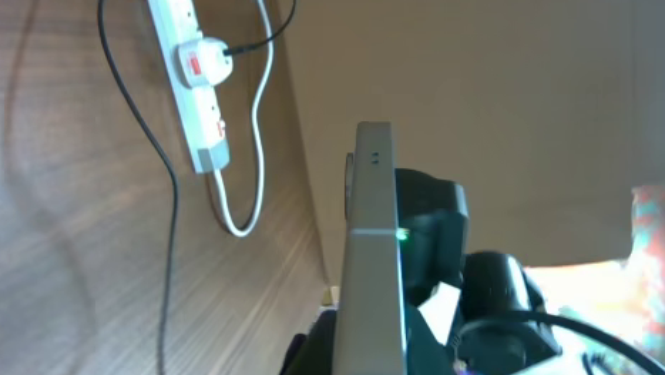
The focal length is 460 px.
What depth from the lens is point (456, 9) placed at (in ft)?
2.635

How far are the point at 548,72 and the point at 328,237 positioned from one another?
560mm

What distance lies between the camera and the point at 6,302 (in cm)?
31.6

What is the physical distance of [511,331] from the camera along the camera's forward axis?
0.960ft

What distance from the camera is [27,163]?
33.7 cm

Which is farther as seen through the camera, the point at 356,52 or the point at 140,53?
the point at 356,52

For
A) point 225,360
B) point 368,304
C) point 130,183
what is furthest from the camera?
point 225,360

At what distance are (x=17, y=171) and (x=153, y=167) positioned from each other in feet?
0.487

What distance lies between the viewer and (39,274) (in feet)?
1.116

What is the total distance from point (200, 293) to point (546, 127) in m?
0.674

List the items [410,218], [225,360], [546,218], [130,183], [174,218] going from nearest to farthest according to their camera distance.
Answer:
[410,218] < [130,183] < [174,218] < [225,360] < [546,218]

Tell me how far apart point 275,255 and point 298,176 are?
0.657 feet

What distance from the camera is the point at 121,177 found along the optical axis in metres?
0.429

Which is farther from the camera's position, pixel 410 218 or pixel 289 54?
pixel 289 54

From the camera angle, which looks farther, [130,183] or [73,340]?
[130,183]

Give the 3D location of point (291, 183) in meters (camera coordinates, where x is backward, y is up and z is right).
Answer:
(-0.871, 0.009, -0.075)

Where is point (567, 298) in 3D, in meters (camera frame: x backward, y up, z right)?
(-2.375, -0.592, 1.252)

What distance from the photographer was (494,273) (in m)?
0.326

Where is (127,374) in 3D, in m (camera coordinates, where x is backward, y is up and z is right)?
(-0.418, -0.161, -0.176)

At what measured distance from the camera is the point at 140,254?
0.445 m

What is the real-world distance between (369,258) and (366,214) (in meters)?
0.012

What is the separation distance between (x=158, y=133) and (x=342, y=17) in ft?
1.601

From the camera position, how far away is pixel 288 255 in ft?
2.705
